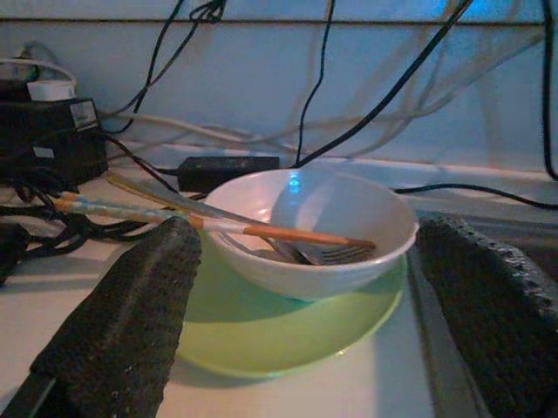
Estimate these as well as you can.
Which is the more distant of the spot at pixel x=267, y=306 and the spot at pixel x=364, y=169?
the spot at pixel x=364, y=169
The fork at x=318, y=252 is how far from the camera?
27.3 cm
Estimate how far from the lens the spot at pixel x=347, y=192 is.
32.3 cm
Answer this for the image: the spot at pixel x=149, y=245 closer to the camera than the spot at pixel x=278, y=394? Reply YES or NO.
YES
